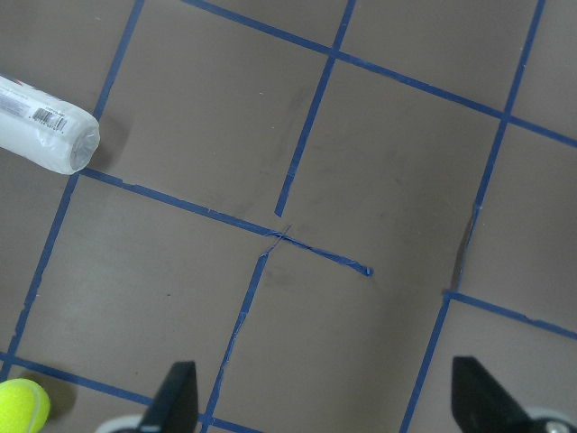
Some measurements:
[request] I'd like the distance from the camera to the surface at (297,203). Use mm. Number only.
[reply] 516
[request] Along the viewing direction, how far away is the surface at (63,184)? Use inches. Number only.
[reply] 19.6
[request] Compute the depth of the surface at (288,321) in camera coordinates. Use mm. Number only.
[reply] 514
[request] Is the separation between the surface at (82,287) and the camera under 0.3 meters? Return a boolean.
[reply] false
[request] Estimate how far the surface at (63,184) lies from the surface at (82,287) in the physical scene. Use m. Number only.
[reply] 0.125
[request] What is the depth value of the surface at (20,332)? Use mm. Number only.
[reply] 493
